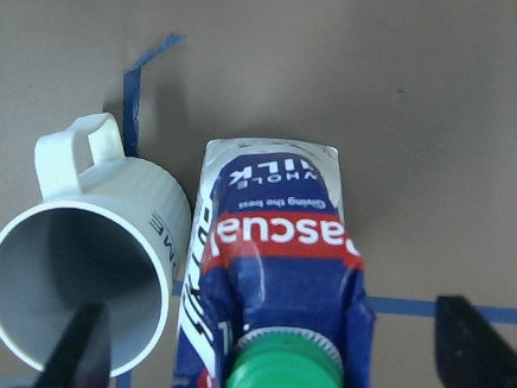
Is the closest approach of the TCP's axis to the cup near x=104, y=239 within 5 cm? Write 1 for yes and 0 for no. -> 0
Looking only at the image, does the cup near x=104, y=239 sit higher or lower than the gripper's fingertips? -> Higher.
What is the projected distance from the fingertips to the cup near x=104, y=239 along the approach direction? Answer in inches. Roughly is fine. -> Approximately 7 in.
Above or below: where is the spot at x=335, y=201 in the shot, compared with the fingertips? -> Above.
